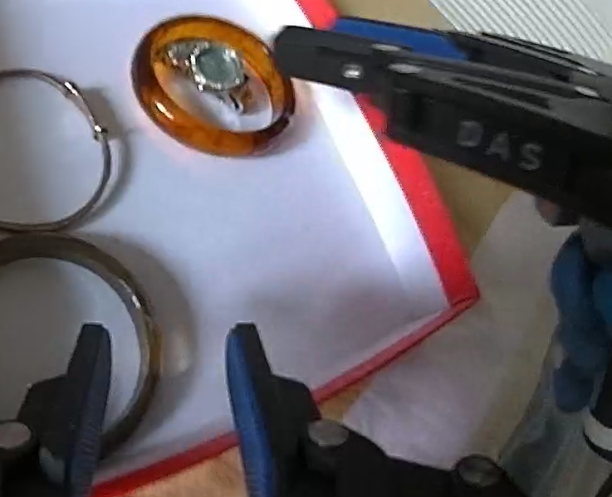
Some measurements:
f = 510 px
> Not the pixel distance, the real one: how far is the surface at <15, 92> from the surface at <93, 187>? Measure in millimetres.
51
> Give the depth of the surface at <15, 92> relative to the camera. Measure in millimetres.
165
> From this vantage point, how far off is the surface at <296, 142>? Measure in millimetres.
233
